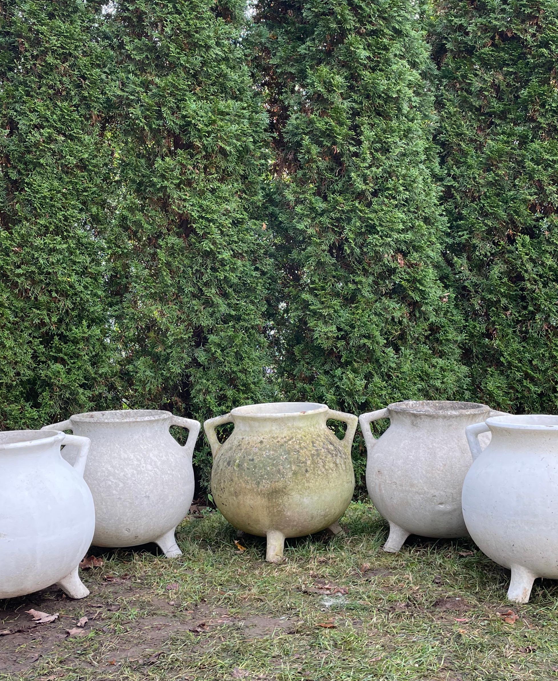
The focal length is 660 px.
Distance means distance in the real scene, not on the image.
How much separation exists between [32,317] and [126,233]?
3.03ft

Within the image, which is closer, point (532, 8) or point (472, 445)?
point (472, 445)

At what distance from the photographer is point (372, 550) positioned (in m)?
4.11

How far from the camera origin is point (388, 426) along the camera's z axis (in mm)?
4772

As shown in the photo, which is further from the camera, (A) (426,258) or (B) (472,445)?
(A) (426,258)

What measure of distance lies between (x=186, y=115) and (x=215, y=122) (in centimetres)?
23

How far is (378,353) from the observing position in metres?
5.08

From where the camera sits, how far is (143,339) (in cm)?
510

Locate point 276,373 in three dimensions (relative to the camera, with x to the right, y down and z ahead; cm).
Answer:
(-2, 26, 538)

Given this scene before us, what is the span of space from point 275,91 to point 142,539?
12.1ft

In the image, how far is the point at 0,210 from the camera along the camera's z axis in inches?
190

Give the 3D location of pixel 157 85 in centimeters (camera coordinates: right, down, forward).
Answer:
(-94, -197, 494)

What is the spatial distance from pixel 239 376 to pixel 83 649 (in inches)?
96.4

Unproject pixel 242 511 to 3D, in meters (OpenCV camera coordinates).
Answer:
(-0.21, 1.01, 3.99)

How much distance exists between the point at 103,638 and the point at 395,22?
4.70 meters

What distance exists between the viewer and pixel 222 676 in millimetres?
2650

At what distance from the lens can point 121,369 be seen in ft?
16.6

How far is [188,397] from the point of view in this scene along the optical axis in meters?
5.29

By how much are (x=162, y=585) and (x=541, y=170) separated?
13.4ft

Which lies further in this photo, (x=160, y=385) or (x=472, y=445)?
(x=160, y=385)

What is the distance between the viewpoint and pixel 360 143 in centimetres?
515
